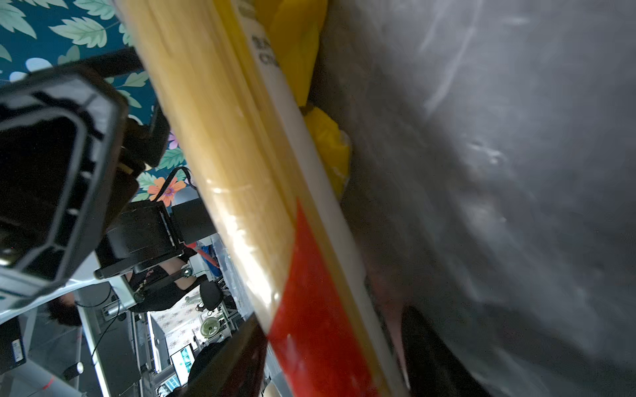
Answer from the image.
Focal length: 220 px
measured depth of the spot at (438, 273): 7.7 cm
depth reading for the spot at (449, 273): 7.3 cm
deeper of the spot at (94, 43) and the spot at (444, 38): the spot at (94, 43)
